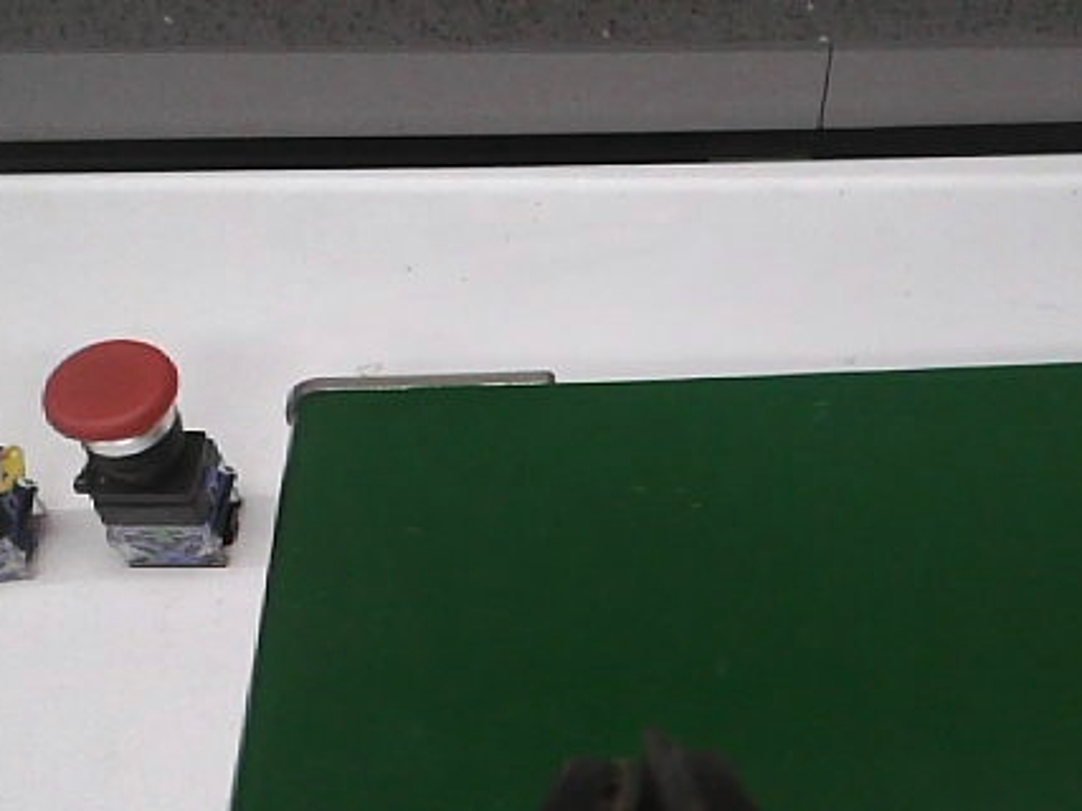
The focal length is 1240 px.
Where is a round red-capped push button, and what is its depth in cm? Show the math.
Position in the image: (110, 391)
Edge pixels: (44, 391), (176, 391)
Apparent span = 176 - 44 = 132 px
Physical span: about 3.7 cm
Distance = focal length * physical span / apparent span = 1240 * 3.7 / 132 = 34.8 cm
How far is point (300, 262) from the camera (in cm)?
49.9
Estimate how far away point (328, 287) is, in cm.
49.1
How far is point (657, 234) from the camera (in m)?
0.508
